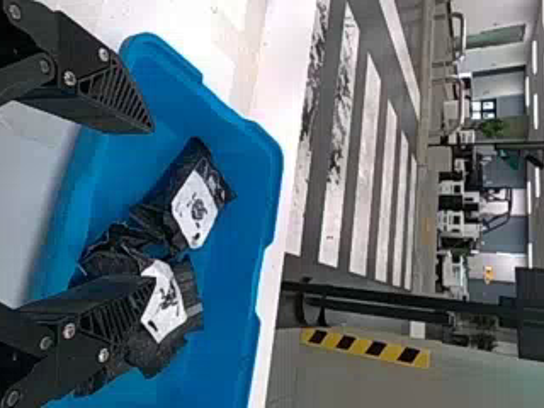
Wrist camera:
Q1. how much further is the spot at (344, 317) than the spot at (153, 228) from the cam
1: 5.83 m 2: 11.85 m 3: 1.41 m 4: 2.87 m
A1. 4

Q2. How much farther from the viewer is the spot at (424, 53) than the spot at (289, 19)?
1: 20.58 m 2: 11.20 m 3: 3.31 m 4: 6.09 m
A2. 4

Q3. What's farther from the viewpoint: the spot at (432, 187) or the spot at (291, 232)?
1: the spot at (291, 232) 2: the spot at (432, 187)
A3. 2

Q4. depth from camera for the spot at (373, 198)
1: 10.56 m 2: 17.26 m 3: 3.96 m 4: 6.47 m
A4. 3

